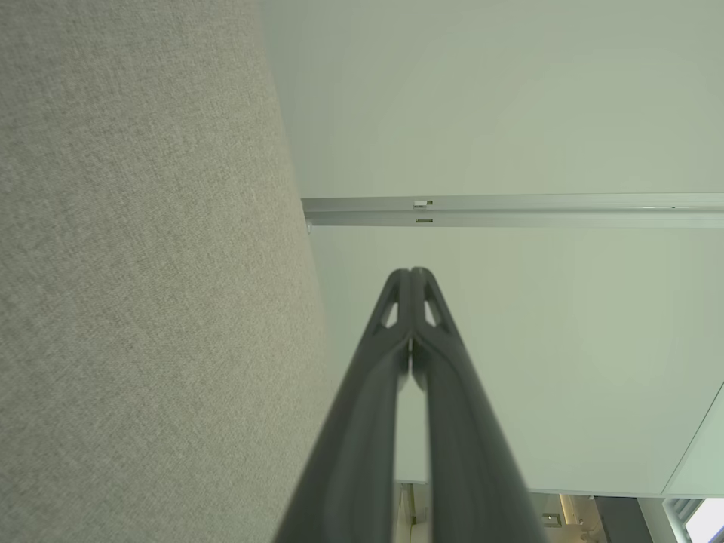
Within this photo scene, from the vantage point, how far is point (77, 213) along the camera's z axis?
159 mm

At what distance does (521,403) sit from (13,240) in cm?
92.2

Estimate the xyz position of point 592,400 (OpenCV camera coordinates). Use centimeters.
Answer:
(52.3, 29.4, 79.6)

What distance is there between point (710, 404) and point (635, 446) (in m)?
0.203

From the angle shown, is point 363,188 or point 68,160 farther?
point 363,188

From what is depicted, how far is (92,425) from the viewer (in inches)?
6.60

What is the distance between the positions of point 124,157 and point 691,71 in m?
0.706

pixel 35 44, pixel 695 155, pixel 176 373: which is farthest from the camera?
pixel 695 155

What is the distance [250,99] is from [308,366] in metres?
0.272

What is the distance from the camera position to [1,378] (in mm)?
135

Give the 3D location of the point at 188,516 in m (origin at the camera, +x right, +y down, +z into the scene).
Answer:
(-0.100, 0.143, 0.225)

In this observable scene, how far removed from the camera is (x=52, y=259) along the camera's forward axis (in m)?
0.150

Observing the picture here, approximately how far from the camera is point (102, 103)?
16.7 centimetres

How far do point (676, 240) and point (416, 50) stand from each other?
0.556 m

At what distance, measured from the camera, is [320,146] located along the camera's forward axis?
2.090ft

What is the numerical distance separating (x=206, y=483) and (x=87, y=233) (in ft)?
0.552

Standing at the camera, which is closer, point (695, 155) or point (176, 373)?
point (176, 373)

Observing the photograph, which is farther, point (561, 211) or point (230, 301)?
point (561, 211)

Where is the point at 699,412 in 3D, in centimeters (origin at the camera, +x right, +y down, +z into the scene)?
(78.2, 33.2, 77.3)

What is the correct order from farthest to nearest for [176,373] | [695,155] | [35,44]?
[695,155], [176,373], [35,44]

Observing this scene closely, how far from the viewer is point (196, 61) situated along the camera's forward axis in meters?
0.226

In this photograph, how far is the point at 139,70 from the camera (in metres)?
0.185

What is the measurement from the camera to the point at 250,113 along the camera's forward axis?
0.289m
